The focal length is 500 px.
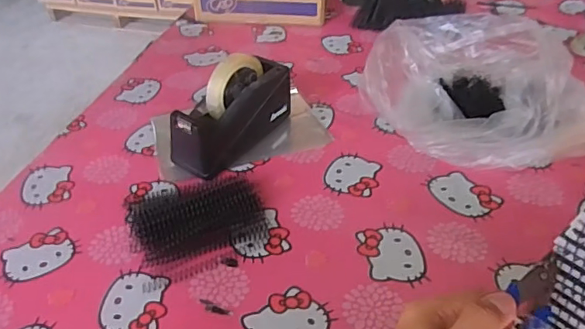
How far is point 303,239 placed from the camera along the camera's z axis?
24.57 inches

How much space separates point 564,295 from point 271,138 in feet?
1.659

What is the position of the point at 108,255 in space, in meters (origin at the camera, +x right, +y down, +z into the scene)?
(-0.227, 0.113, 0.604)

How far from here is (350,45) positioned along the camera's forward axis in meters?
1.018

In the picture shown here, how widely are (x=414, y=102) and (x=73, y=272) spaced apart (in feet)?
1.698

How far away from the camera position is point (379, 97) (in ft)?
2.431

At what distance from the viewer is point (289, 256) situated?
0.604 meters

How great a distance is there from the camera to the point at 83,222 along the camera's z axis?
0.647 m

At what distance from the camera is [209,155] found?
68.6 cm

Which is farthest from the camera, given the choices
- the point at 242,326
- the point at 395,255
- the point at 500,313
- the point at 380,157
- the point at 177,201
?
the point at 380,157

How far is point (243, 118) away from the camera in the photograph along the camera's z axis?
71.5 centimetres

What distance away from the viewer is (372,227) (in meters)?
0.638

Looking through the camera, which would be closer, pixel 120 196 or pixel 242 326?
pixel 242 326

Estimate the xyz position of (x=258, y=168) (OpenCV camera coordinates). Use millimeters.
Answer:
(-50, 5, 724)

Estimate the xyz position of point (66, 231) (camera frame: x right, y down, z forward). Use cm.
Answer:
(-29.6, 8.7, 63.5)

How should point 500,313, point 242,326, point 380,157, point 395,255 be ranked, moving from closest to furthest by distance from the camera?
point 500,313, point 242,326, point 395,255, point 380,157

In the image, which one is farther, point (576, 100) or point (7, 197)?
point (576, 100)

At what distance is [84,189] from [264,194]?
261mm

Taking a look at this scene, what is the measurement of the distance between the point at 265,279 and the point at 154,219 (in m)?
0.170

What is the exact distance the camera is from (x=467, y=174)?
716mm

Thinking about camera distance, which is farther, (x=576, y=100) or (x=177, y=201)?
(x=576, y=100)

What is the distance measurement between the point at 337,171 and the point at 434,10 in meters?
0.580

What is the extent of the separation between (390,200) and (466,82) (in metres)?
0.282
